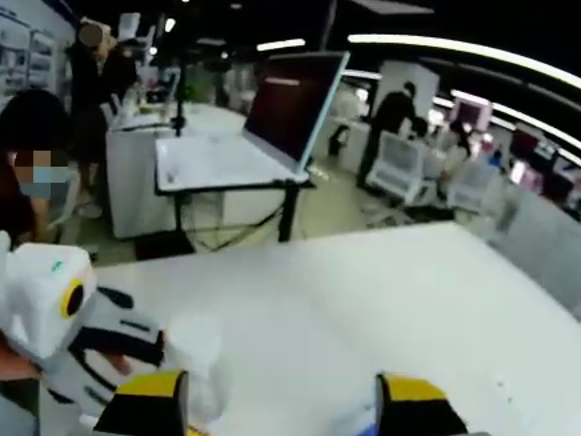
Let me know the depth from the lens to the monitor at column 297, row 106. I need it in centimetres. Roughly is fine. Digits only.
53
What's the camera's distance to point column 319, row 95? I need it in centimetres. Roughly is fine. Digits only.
47
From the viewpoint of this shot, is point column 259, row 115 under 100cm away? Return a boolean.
True
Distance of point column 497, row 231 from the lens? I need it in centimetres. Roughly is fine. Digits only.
152
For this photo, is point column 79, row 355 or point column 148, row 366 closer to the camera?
point column 79, row 355
